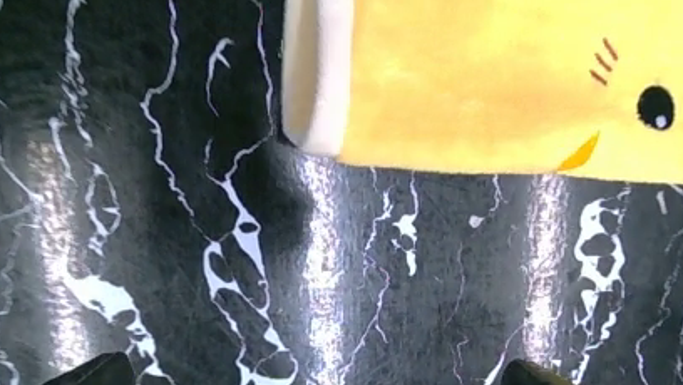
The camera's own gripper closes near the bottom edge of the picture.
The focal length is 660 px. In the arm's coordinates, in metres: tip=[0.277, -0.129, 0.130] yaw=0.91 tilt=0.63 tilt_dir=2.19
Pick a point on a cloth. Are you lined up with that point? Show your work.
Cloth: at (459, 39)
Spot straight below the gripper: (257, 254)
Error right in the image: about 0.076 m
Error up in the image: about 0.085 m
Image right, in the arm's axes = (cos(yaw), sin(yaw)) = (cos(0.91), sin(0.91)) = (0.614, 0.790)
Image up, in the arm's axes = (-sin(yaw), cos(yaw)) = (-0.790, 0.614)
Move = error right * image right + error up * image up = 0.076 * (0.614, 0.790) + 0.085 * (-0.790, 0.614) = (-0.020, 0.112) m
New position = tip + move = (0.277, -0.129) + (-0.020, 0.112) = (0.257, -0.017) m
Distance to move = sqrt((-0.020)^2 + 0.112^2) = 0.114 m
Lined up (within 0.02 m)? 0.114 >= 0.02, so no
